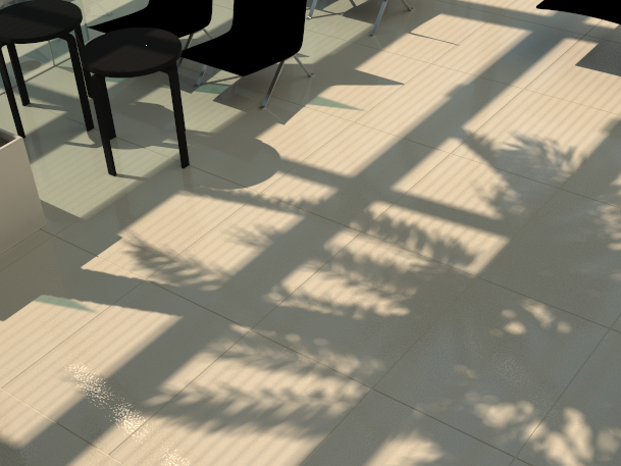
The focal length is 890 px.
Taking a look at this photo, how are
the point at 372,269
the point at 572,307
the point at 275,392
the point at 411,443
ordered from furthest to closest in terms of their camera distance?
the point at 372,269 > the point at 572,307 > the point at 275,392 > the point at 411,443

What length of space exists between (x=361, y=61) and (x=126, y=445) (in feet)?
14.4

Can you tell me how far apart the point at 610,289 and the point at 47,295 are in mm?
3321

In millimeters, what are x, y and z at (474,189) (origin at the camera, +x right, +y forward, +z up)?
(1094, 6116, 280)

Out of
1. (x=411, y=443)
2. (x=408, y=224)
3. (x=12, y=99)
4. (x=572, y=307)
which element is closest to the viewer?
(x=411, y=443)

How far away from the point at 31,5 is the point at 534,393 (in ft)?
15.3

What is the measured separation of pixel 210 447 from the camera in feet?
14.1

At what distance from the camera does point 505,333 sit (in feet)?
16.2

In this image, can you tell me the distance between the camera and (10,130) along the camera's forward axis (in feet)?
22.8

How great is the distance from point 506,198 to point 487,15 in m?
2.89

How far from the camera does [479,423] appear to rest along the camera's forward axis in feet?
14.4

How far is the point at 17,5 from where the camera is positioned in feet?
22.5

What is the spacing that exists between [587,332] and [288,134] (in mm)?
2816

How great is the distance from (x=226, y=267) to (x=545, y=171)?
7.64 feet

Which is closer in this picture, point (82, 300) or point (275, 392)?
point (275, 392)

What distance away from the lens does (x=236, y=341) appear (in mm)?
4938

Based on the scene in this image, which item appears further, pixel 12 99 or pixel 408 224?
pixel 12 99

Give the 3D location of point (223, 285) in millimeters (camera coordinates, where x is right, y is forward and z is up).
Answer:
(-521, 5349, -312)

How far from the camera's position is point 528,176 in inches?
245

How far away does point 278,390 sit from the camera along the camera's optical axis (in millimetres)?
4615

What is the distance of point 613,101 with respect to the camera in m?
7.03

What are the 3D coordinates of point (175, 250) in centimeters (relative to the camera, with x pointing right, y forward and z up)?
(-85, 565, -11)

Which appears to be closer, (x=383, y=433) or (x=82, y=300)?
(x=383, y=433)
